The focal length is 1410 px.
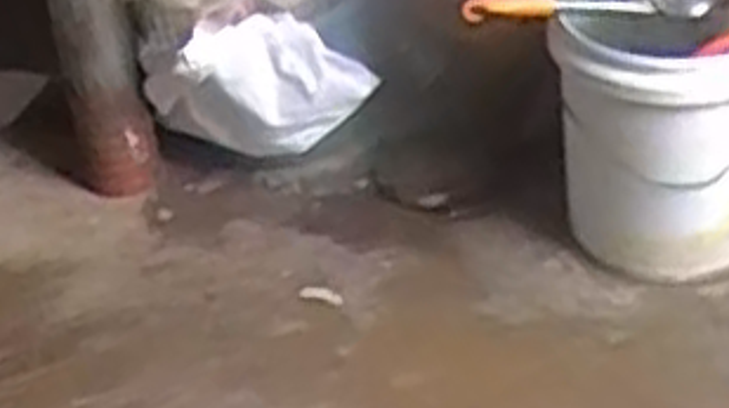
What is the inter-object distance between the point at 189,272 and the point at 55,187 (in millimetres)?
336

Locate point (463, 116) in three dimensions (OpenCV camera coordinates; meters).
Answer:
(0.152, -0.134, 2.168)

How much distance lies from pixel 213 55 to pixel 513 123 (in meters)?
0.494

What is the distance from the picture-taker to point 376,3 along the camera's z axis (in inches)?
80.82

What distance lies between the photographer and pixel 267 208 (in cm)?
214.8

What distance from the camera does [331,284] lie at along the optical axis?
2015 millimetres

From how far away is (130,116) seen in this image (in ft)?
7.153

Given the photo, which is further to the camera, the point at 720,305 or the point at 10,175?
the point at 10,175

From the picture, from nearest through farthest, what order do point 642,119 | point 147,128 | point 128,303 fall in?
point 642,119 < point 128,303 < point 147,128

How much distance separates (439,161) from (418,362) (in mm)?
397

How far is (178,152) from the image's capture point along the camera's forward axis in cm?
220.0

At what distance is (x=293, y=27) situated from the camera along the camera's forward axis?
201.7 cm

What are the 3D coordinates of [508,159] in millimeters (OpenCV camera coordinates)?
(224, -70, 2208)

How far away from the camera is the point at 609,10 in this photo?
1.796 m

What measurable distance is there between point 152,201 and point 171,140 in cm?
10.2

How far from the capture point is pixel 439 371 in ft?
6.181

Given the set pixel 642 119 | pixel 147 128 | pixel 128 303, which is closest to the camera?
pixel 642 119

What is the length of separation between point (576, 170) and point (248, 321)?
19.59 inches

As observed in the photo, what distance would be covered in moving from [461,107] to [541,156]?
0.503 feet

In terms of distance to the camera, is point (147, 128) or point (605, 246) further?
point (147, 128)

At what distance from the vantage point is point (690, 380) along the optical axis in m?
1.826

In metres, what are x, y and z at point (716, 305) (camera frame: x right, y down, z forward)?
(0.471, 0.136, 1.917)
